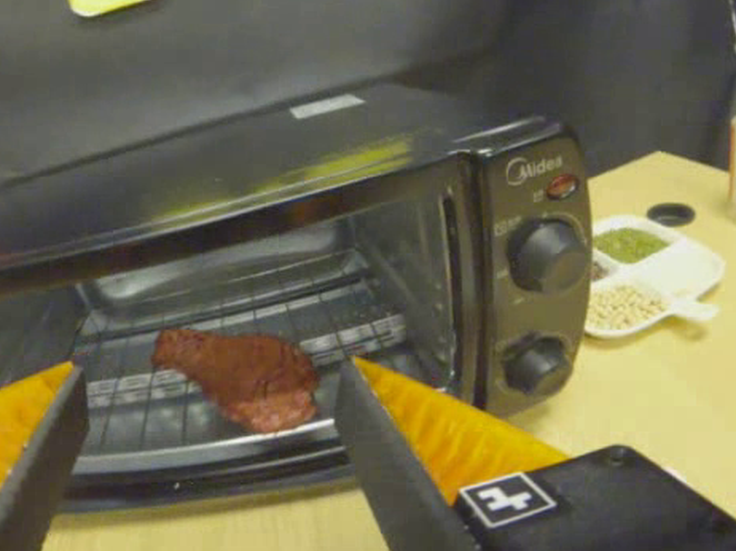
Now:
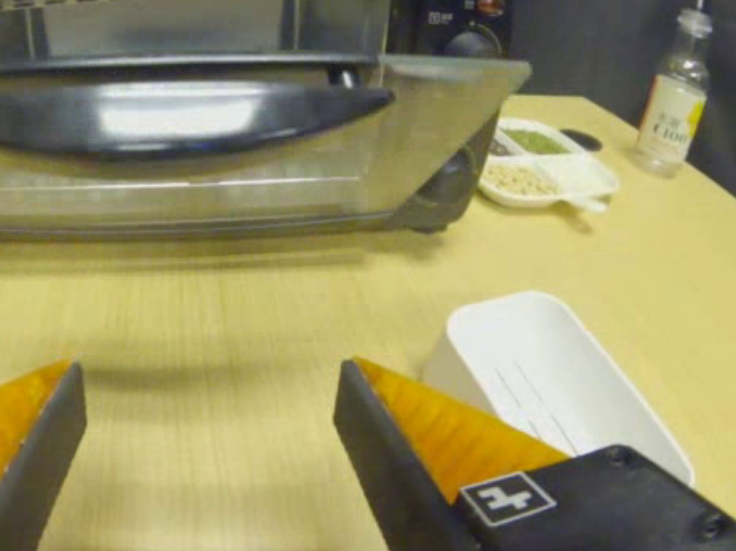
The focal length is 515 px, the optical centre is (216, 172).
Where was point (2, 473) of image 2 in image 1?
on the gripper
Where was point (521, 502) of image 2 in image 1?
on the gripper
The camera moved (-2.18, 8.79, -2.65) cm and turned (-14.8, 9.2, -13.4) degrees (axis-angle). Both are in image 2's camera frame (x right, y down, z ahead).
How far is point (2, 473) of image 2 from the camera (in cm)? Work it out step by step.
Match in image 1: it moves with the camera, so can't triangulate
Depth by eye: about 8.2 cm
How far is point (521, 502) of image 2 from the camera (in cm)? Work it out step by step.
Match in image 1: it moves with the camera, so can't triangulate
Depth by eye: about 5.8 cm
